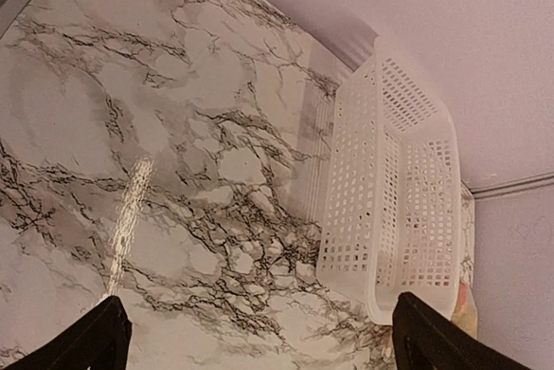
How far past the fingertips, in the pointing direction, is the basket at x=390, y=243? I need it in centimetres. 29.1 cm.
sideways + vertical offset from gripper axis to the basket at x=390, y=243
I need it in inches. Right by 8.1 in; down by 9.2 in.
